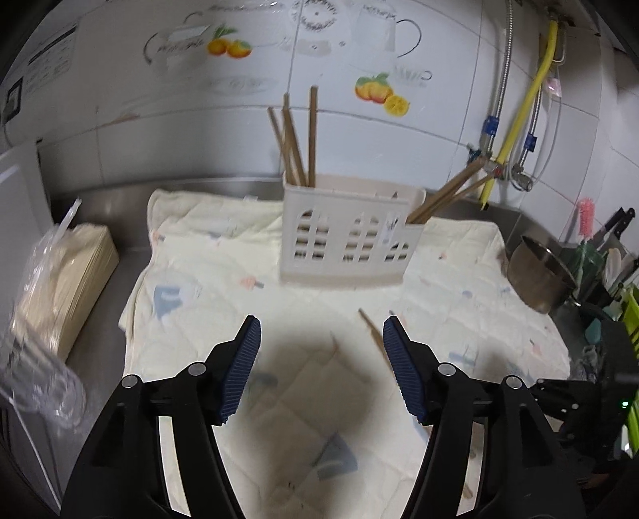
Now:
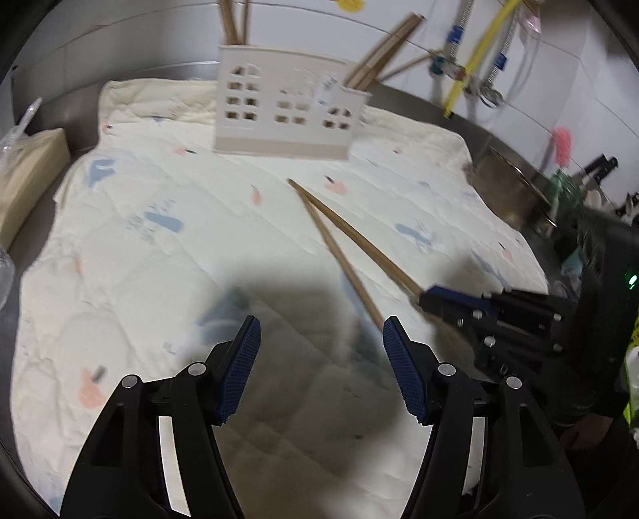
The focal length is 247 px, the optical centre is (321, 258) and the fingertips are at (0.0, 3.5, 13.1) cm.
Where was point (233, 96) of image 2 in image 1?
[302, 237]
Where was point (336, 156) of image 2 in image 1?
[393, 282]
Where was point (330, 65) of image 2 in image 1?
[394, 207]
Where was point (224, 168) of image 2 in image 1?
[294, 306]
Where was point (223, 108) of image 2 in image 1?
[292, 248]
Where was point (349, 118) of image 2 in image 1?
[408, 249]
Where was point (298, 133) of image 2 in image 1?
[363, 269]
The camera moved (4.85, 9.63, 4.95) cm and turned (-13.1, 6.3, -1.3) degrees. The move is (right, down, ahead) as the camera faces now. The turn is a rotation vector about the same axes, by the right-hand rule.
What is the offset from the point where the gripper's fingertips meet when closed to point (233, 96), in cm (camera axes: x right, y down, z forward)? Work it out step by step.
Same point in image 1: (302, 237)
Lens distortion: too large to triangulate
Depth ≈ 22.6 cm
Right of the camera ≈ -10.2 cm
Down from the camera ≈ -18.7 cm
Offset = (right, down, depth) − fingertips = (-10.2, -18.7, 22.6) − (0.0, 3.5, 13.1) = (-10.2, -22.2, 9.5) cm
Would closing now pinch that exact spot? no
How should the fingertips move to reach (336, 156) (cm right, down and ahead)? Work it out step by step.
Same point in image 1: (393, 282)
Lens distortion: too large to triangulate
Depth ≈ 32.7 cm
Right of the camera ≈ 2.0 cm
Down from the camera ≈ -14.3 cm
Offset = (right, down, depth) − fingertips = (2.0, -14.3, 32.7) − (0.0, 3.5, 13.1) = (2.0, -17.8, 19.6) cm
Would closing now pinch that exact spot? no
